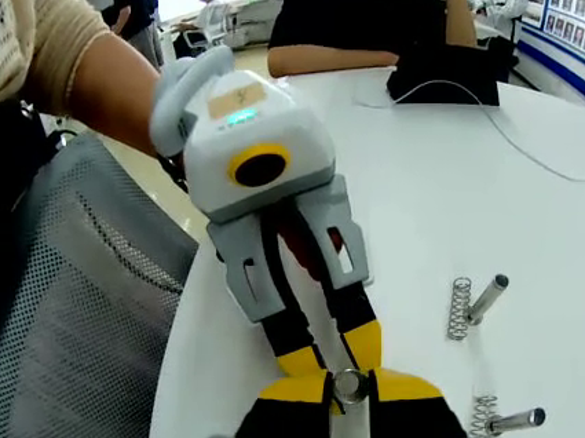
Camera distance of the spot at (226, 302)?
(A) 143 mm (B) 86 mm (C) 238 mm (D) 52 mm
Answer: C
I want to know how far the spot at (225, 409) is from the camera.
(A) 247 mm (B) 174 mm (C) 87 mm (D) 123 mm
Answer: B
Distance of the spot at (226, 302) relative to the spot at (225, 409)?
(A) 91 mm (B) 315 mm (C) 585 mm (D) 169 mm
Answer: A
